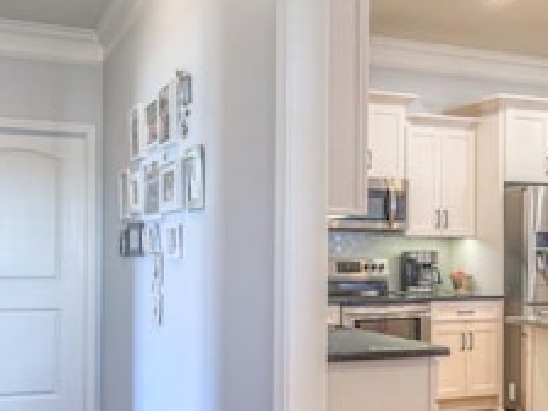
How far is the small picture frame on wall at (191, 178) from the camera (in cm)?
267.5
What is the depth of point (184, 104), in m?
2.823
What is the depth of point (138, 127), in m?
3.572
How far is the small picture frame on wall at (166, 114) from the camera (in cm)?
305.1
